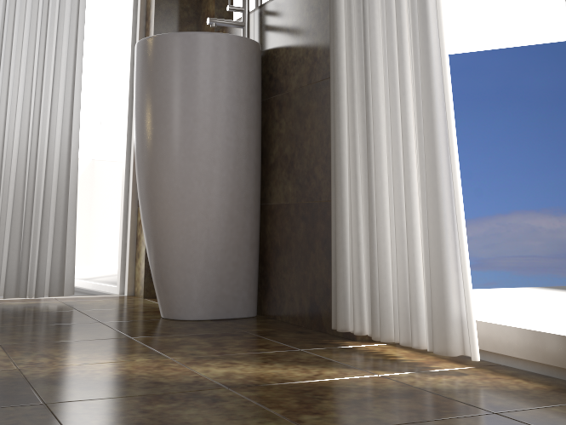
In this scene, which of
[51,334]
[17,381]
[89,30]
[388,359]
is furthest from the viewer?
[89,30]

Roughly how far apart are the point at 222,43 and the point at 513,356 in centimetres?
125

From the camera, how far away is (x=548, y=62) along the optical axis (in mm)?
15427

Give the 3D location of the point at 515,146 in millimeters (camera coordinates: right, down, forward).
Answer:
(4813, -1387, 15820)

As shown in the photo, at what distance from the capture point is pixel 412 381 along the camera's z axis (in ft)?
5.24

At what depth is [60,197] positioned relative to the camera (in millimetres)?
2927

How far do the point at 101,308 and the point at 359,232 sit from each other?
1180 millimetres

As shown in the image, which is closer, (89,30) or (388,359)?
(388,359)

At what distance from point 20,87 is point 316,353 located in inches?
66.9

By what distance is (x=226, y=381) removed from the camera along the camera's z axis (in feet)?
5.15

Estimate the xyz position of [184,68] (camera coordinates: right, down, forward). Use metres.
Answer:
(-0.32, -0.45, 2.36)

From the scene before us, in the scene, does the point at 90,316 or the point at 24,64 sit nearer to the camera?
the point at 90,316

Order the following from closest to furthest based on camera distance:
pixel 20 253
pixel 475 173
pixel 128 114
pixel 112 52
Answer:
pixel 20 253, pixel 128 114, pixel 112 52, pixel 475 173

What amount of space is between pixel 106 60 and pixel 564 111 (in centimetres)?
1352

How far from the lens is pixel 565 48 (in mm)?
15255

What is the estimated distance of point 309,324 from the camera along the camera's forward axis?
2333 mm

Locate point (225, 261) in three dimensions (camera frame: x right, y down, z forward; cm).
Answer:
(-19, 15, 246)

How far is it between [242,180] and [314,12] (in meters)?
0.59

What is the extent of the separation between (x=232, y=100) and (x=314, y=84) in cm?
29

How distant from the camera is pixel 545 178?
51.0 ft

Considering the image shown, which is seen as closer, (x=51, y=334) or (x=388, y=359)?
(x=388, y=359)

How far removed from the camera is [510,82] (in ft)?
51.9

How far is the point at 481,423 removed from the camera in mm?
1292
